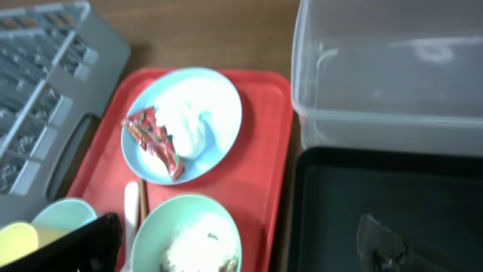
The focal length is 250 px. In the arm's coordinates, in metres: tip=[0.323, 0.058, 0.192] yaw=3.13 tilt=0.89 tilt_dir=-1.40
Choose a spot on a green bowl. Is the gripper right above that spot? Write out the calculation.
Green bowl: at (178, 211)
Where the gripper would land: (279, 241)
Offset right in the image ≈ -0.110 m
Offset up in the image ≈ 0.031 m
Image right, in the arm's axes = (cos(yaw), sin(yaw)) = (cos(3.13), sin(3.13)) = (-1.000, 0.012)
Image up, in the arm's axes = (-sin(yaw), cos(yaw)) = (-0.012, -1.000)
Move = offset right × image right + offset up × image up = -0.110 × (-1.000, 0.012) + 0.031 × (-0.012, -1.000) = (0.110, -0.032) m
Goal = tip + move = (0.323, 0.058) + (0.110, -0.032) = (0.433, 0.026) m
Length of the move = √(0.110² + (-0.032)²) = 0.115 m
Lined up (within 0.02 m)? 0.115 ≥ 0.02, so no
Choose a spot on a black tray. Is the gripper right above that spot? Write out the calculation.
Black tray: at (418, 191)
Where the gripper would land: (279, 241)
Offset right in the image ≈ 0.151 m
Offset up in the image ≈ 0.049 m
Image right, in the arm's axes = (cos(yaw), sin(yaw)) = (cos(3.13), sin(3.13)) = (-1.000, 0.012)
Image up, in the arm's axes = (-sin(yaw), cos(yaw)) = (-0.012, -1.000)
Move = offset right × image right + offset up × image up = 0.151 × (-1.000, 0.012) + 0.049 × (-0.012, -1.000) = (-0.152, -0.047) m
Goal = tip + move = (0.323, 0.058) + (-0.152, -0.047) = (0.171, 0.011) m
Length of the move = √((-0.152)² + (-0.047)²) = 0.159 m
Lined up (within 0.02 m)? 0.159 ≥ 0.02, so no
